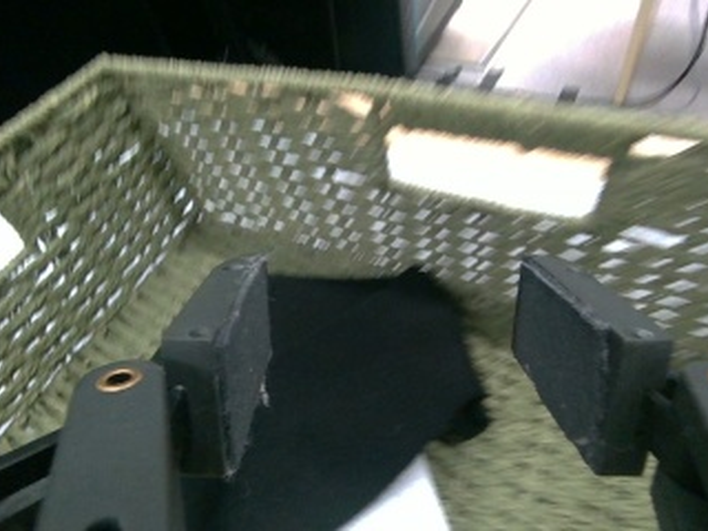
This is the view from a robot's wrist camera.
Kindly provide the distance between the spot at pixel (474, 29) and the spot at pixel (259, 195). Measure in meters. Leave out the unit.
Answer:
1.804
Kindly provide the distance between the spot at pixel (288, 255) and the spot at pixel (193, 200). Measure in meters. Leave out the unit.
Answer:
0.074
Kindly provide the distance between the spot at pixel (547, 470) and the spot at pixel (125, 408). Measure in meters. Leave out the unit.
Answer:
0.178
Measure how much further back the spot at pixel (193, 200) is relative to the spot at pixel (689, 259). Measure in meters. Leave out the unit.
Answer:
0.130
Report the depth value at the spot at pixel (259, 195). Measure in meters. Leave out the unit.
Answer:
0.265
